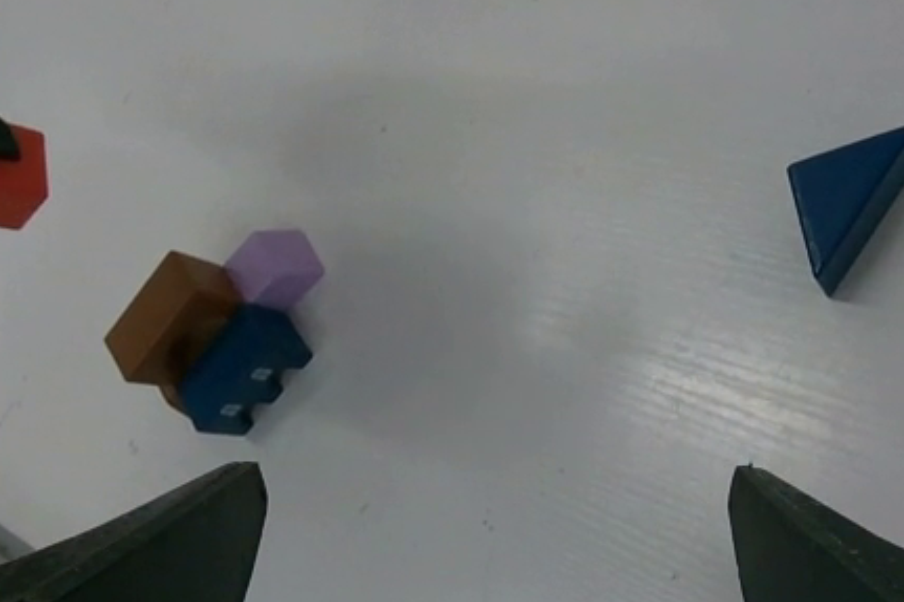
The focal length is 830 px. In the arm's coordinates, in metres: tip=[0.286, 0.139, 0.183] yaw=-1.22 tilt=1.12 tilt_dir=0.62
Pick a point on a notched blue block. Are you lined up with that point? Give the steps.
Notched blue block: pixel (244, 368)
Where the gripper would land if it went straight down: (737, 508)
Offset right in the image ≈ -0.215 m
Offset up in the image ≈ 0.064 m
Image right, in the arm's axes = (cos(yaw), sin(yaw)) = (cos(-1.22), sin(-1.22)) = (0.344, -0.939)
Image up, in the arm's axes = (-sin(yaw), cos(yaw)) = (0.939, 0.344)
Move = offset right × image right + offset up × image up = -0.215 × (0.344, -0.939) + 0.064 × (0.939, 0.344) = (-0.014, 0.224) m
Target = tip + move = (0.286, 0.139) + (-0.014, 0.224) = (0.272, 0.363) m
Distance to move = √((-0.014)² + 0.224²) = 0.224 m
Lined up (within 0.02 m)? 0.224 ≥ 0.02, so no
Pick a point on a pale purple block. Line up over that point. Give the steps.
Pale purple block: pixel (277, 265)
Where the gripper would land if it went straight down: (737, 508)
Offset right in the image ≈ -0.205 m
Offset up in the image ≈ 0.113 m
Image right, in the arm's axes = (cos(yaw), sin(yaw)) = (cos(-1.22), sin(-1.22)) = (0.344, -0.939)
Image up, in the arm's axes = (-sin(yaw), cos(yaw)) = (0.939, 0.344)
Move = offset right × image right + offset up × image up = -0.205 × (0.344, -0.939) + 0.113 × (0.939, 0.344) = (0.036, 0.231) m
Target = tip + move = (0.286, 0.139) + (0.036, 0.231) = (0.322, 0.370) m
Distance to move = √(0.036² + 0.231²) = 0.234 m
Lined up before the move (within 0.02 m)? 0.234 ≥ 0.02, so no
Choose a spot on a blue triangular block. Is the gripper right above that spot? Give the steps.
Blue triangular block: pixel (856, 198)
Where the gripper would land if it went straight down: (737, 508)
Offset right in the image ≈ 0.051 m
Offset up in the image ≈ 0.095 m
Image right, in the arm's axes = (cos(yaw), sin(yaw)) = (cos(-1.22), sin(-1.22)) = (0.344, -0.939)
Image up, in the arm's axes = (-sin(yaw), cos(yaw)) = (0.939, 0.344)
Move = offset right × image right + offset up × image up = 0.051 × (0.344, -0.939) + 0.095 × (0.939, 0.344) = (0.107, -0.015) m
Target = tip + move = (0.286, 0.139) + (0.107, -0.015) = (0.393, 0.124) m
Distance to move = √(0.107² + (-0.015)²) = 0.108 m
Lined up (within 0.02 m)? 0.108 ≥ 0.02, so no
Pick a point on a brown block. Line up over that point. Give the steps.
Brown block: pixel (173, 319)
Where the gripper would land if it went straight down: (737, 508)
Offset right in the image ≈ -0.234 m
Offset up in the image ≈ 0.082 m
Image right, in the arm's axes = (cos(yaw), sin(yaw)) = (cos(-1.22), sin(-1.22)) = (0.344, -0.939)
Image up, in the arm's axes = (-sin(yaw), cos(yaw)) = (0.939, 0.344)
Move = offset right × image right + offset up × image up = -0.234 × (0.344, -0.939) + 0.082 × (0.939, 0.344) = (-0.003, 0.248) m
Target = tip + move = (0.286, 0.139) + (-0.003, 0.248) = (0.283, 0.387) m
Distance to move = √((-0.003)² + 0.248²) = 0.248 m
Lined up before the move (within 0.02 m)? 0.248 ≥ 0.02, so no
